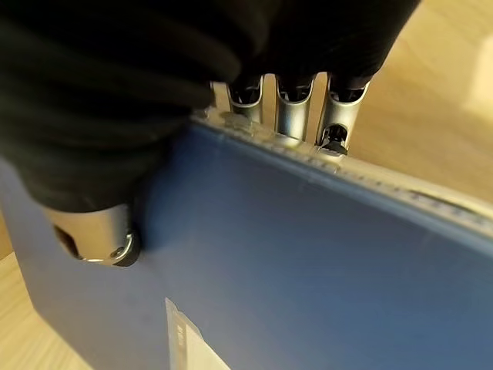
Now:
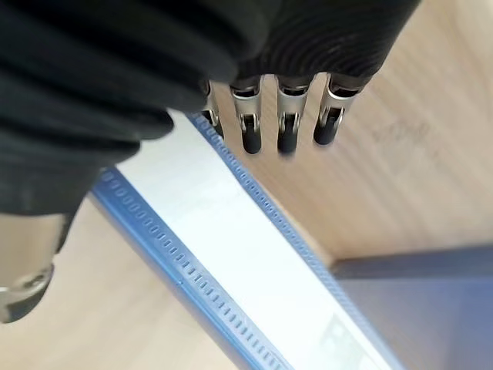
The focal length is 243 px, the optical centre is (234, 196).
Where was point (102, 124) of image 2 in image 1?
on the gripper
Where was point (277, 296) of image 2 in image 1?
out of view
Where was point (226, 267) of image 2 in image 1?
out of view
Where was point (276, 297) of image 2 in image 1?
out of view
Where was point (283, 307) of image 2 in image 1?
out of view
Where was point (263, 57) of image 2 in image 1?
on the gripper
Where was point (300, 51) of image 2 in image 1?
on the gripper
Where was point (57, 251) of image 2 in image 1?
on the gripper
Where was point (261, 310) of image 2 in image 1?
out of view
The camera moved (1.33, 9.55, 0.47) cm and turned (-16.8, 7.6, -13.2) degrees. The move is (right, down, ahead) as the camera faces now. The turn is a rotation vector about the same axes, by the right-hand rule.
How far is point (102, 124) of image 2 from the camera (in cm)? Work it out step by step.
Same point in image 1: it moves with the camera, so can't triangulate
Depth ~ 5.4 cm
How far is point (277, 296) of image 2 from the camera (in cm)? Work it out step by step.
Same point in image 1: out of view, so can't triangulate
Depth ~ 11.8 cm
